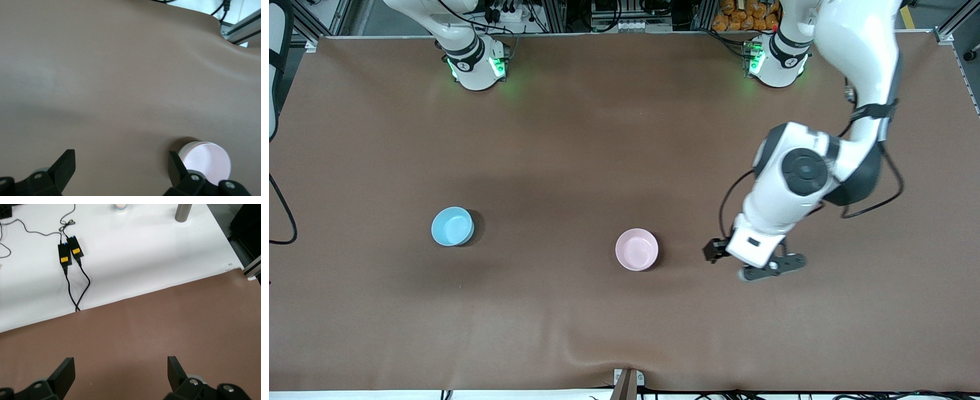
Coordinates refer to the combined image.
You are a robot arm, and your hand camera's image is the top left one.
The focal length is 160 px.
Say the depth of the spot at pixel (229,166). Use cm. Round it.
37 centimetres from the camera.
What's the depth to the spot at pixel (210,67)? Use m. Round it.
About 0.40 metres from the camera.
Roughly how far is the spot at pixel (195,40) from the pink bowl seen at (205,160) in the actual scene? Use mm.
My estimate is 304 millimetres.
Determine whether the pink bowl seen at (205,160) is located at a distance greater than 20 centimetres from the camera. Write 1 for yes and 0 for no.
1
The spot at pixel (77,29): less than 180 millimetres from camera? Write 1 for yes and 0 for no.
0
